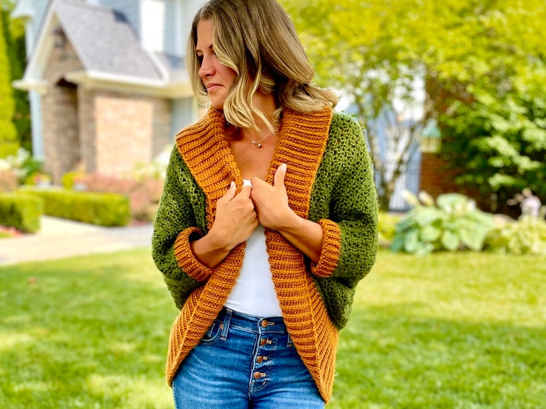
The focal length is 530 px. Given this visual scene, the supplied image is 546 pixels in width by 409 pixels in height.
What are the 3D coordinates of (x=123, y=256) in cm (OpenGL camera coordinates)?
(-213, -74, -757)

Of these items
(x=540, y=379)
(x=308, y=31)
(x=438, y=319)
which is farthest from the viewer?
(x=308, y=31)

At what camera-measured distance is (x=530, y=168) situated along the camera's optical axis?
9.06m

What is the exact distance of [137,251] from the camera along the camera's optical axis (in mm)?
7835

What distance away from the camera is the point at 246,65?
145cm

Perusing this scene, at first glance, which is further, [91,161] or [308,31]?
[91,161]

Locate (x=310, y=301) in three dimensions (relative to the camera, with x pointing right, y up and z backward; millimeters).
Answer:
(105, -268, -1463)

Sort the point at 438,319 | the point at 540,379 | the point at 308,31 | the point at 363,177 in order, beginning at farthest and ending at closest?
1. the point at 308,31
2. the point at 438,319
3. the point at 540,379
4. the point at 363,177

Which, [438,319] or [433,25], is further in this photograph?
[433,25]

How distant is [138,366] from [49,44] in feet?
42.7

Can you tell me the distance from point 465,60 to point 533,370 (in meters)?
6.50

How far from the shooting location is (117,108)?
13.1 meters

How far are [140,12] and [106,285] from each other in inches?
394

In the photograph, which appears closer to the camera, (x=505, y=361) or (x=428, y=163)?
(x=505, y=361)

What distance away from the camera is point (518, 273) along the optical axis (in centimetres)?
610

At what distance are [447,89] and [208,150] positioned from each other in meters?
9.55

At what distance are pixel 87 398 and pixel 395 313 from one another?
2757 millimetres

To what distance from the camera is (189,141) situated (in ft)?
5.09

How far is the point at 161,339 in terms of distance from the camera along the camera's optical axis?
411cm

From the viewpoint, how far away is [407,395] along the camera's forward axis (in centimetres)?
314

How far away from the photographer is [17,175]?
14097 mm

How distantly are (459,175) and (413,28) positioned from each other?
3670 mm

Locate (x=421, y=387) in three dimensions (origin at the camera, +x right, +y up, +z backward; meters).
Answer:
(0.90, -1.12, -3.23)
